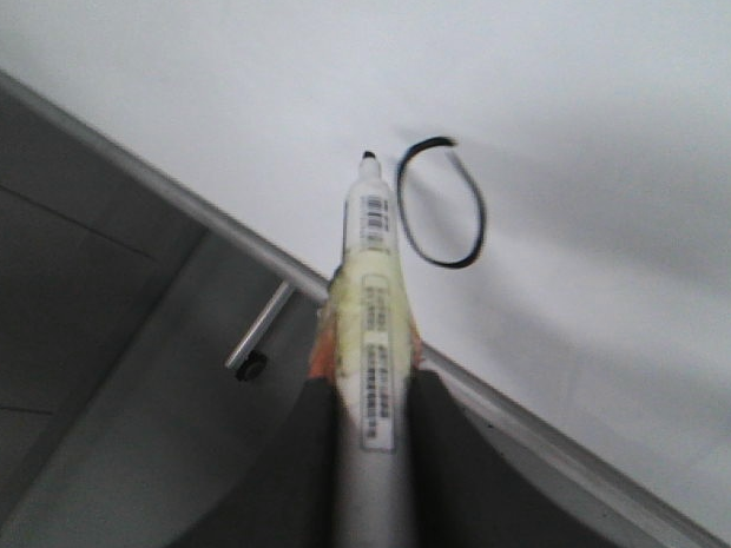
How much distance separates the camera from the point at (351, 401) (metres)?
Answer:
0.103
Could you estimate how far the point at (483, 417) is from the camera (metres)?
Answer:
0.251
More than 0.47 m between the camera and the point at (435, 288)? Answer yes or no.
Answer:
No
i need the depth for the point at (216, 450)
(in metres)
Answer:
1.234
